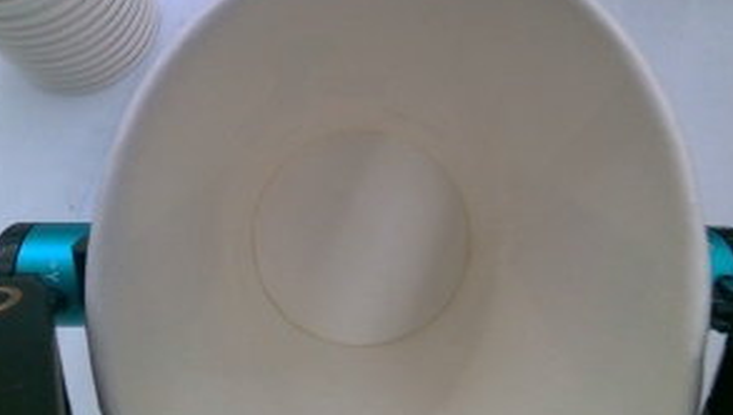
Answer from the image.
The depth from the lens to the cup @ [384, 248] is 4.8in.
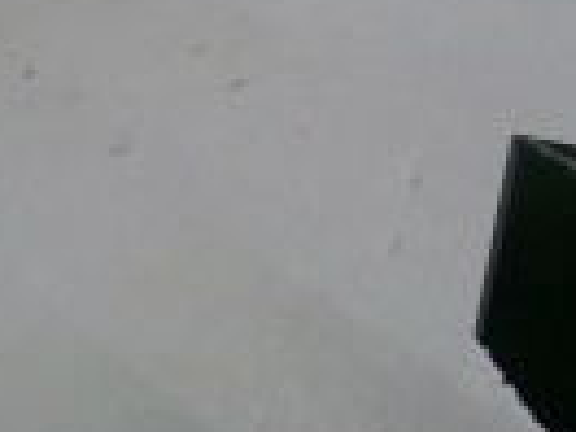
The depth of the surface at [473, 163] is 7.5in.
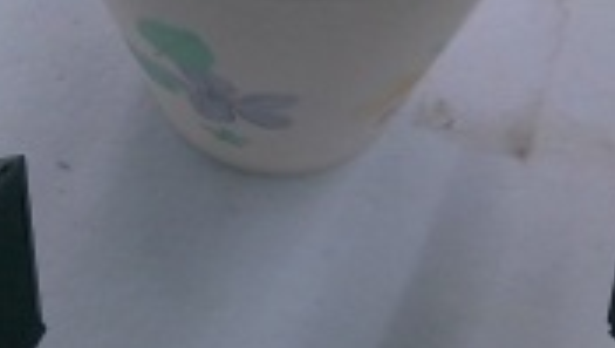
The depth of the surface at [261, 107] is 4.3in.
